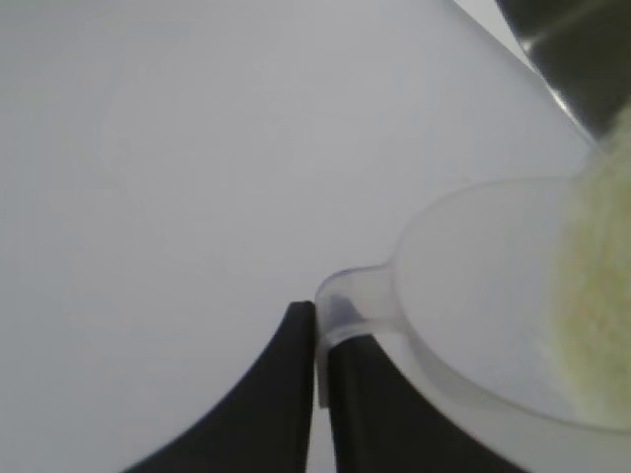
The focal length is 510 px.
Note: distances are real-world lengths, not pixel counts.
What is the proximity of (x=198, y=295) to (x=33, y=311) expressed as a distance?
0.428 ft

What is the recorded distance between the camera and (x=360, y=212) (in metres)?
0.432

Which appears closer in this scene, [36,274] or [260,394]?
[260,394]

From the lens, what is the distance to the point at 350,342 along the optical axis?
0.325 ft

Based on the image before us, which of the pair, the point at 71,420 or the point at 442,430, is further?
the point at 71,420

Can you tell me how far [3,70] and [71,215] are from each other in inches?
5.97

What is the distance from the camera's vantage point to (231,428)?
0.231 feet

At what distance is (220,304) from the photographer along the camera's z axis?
0.411m

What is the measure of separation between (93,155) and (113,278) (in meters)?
0.109

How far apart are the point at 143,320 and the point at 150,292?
0.076ft

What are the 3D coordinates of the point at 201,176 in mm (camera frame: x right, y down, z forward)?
(-103, -40, 436)

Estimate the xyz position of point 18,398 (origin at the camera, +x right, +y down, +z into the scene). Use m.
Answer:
(-0.231, 0.133, 0.392)

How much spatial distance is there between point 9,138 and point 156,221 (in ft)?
0.488

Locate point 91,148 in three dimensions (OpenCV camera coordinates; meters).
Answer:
(-0.198, -0.065, 0.440)

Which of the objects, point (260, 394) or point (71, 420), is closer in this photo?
point (260, 394)

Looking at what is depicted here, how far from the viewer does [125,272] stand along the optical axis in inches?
16.41

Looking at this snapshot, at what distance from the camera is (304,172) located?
43.9cm

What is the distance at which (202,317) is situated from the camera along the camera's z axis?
0.409 m

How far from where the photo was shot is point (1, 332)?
0.403 metres

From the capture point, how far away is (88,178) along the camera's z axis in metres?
0.434

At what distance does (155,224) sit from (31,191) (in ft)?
0.356
